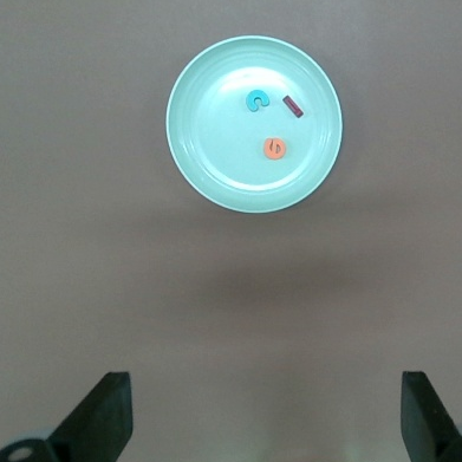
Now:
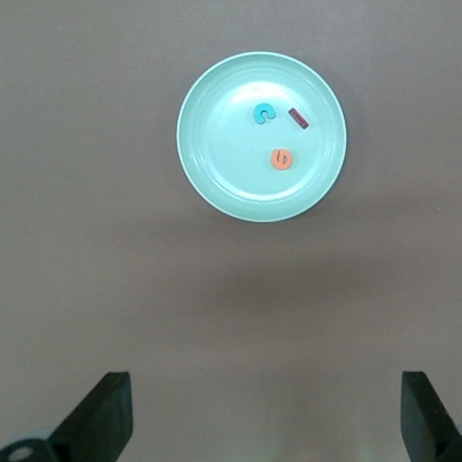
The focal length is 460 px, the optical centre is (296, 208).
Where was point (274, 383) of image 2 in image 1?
[262, 378]
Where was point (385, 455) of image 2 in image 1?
[373, 452]
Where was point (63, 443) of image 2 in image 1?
on the gripper
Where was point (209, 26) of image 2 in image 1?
[202, 8]
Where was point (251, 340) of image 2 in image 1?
[239, 335]
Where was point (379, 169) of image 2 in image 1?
[374, 161]
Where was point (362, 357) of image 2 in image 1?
[352, 352]
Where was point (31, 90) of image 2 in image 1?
[12, 70]
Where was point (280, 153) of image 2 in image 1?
[273, 141]
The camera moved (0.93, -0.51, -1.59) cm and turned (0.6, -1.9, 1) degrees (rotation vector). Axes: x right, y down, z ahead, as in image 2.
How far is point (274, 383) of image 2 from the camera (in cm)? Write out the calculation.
Same point in image 1: (262, 378)
Lens distortion: small
Without the rotation = (262, 378) rotated by (-0.6, 1.9, -1) degrees = (280, 384)
Shift in x = 280 - 274 = 6 px, too small to triangulate
Estimated depth ≈ 62.9 cm
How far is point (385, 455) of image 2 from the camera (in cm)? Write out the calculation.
Same point in image 1: (373, 452)
Lens distortion: small
Without the rotation = (373, 452) rotated by (-0.6, 1.9, -1) degrees = (394, 458)
Shift in x = 394 - 385 = 9 px, too small to triangulate
Estimated depth ≈ 65.9 cm
